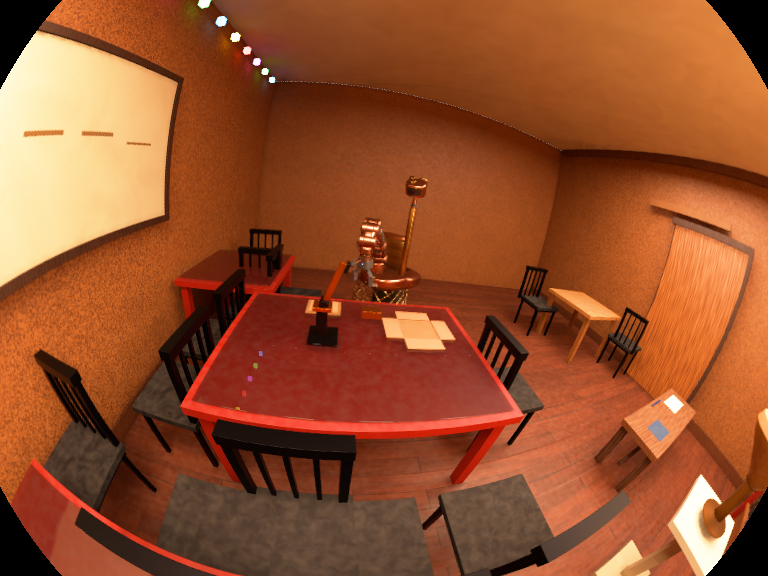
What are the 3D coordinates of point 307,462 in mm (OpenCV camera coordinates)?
(-464, 1058, 1288)

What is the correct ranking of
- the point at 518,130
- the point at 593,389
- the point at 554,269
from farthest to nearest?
the point at 554,269 → the point at 518,130 → the point at 593,389

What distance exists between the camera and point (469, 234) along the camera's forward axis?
4.543m

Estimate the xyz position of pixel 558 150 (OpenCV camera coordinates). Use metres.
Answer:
(3.622, -2.854, 4.030)

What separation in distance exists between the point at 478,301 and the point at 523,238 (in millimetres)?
1848

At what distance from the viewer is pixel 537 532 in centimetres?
59.8

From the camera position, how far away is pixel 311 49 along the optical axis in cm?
207.7

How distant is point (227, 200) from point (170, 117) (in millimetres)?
1543

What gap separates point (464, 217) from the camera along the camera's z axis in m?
4.404

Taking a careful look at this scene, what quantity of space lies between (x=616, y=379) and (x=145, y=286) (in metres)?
5.076

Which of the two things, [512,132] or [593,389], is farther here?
[512,132]

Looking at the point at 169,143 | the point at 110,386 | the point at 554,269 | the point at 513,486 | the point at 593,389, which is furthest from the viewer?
the point at 554,269

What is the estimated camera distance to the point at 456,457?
1456mm

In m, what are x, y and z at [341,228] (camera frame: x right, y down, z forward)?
(-0.707, -0.989, 4.218)

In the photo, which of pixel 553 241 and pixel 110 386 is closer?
pixel 110 386

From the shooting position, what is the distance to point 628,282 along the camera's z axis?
272.6 centimetres

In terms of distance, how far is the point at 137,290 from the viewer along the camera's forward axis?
125.1 centimetres

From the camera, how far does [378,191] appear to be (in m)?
4.054

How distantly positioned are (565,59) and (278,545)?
3.680m

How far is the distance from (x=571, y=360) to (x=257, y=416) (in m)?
3.416

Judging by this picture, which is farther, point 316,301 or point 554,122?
point 554,122

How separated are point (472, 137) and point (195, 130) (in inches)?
161.83

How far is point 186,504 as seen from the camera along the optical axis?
53.0 centimetres
